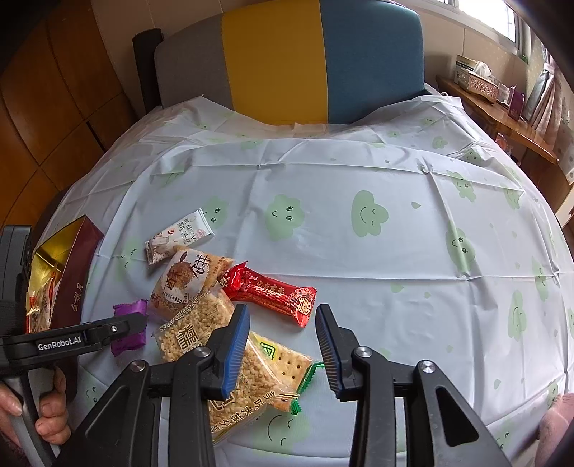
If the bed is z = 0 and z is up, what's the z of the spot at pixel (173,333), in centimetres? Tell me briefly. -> Its height is 3.5 centimetres.
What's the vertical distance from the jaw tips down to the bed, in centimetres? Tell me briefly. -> The tips are 6.4 centimetres up.
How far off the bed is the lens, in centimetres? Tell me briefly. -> It's 19.3 centimetres up.
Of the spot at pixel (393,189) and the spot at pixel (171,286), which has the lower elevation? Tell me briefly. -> It's the spot at pixel (393,189).
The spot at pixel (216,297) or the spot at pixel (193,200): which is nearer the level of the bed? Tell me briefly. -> It's the spot at pixel (193,200).
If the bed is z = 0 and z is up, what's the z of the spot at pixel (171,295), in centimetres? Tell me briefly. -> Its height is 2.0 centimetres.
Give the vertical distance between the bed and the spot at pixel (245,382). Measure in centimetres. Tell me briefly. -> Its height is 4.2 centimetres.
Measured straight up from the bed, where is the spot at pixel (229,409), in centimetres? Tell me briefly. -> It's 4.2 centimetres up.
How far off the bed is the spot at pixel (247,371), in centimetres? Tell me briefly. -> Its height is 4.1 centimetres.
